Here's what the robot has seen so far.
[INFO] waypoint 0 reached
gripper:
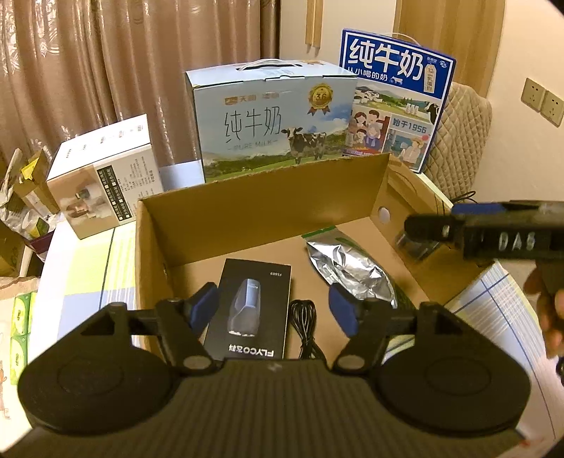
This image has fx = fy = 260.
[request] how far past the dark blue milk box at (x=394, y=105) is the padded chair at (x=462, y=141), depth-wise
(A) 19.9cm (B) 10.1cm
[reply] A
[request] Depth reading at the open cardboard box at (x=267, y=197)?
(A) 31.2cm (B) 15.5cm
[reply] A
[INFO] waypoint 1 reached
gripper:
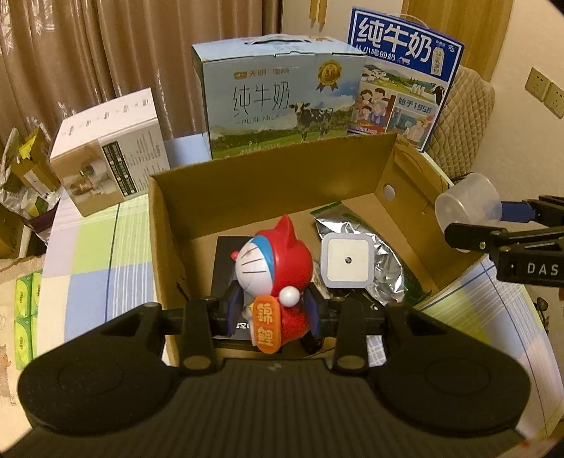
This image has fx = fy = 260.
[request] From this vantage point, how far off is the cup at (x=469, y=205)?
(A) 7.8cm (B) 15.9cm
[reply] B
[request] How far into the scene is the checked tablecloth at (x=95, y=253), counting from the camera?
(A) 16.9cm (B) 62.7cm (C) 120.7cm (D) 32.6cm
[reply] D
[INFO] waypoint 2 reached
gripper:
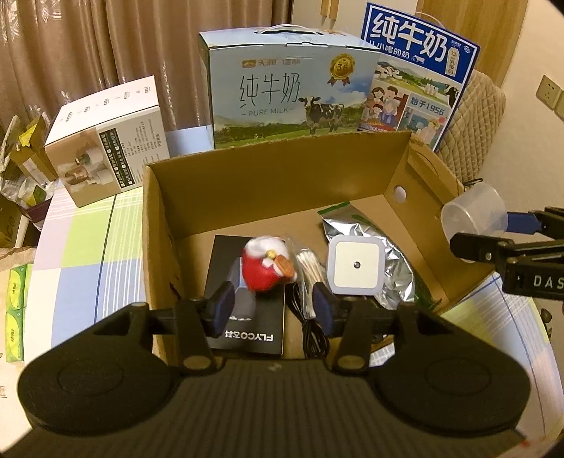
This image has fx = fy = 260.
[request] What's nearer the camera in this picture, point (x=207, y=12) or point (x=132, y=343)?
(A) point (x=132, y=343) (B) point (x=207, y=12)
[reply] A
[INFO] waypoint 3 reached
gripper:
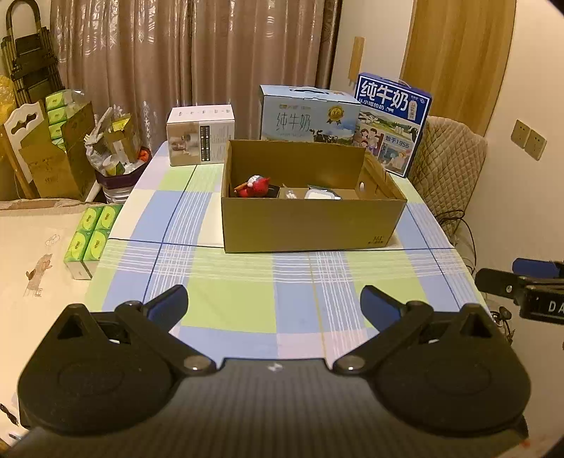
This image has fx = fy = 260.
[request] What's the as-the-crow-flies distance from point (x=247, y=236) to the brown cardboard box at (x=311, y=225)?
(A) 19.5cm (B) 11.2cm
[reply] B
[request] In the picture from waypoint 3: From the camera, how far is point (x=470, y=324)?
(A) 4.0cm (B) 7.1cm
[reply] B
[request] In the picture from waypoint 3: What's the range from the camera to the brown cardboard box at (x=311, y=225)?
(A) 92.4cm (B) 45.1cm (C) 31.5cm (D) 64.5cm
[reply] B
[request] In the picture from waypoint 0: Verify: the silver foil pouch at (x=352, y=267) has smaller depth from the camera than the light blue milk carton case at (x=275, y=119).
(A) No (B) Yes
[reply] B
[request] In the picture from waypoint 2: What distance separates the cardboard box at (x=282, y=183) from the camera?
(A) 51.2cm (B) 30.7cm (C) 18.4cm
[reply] B
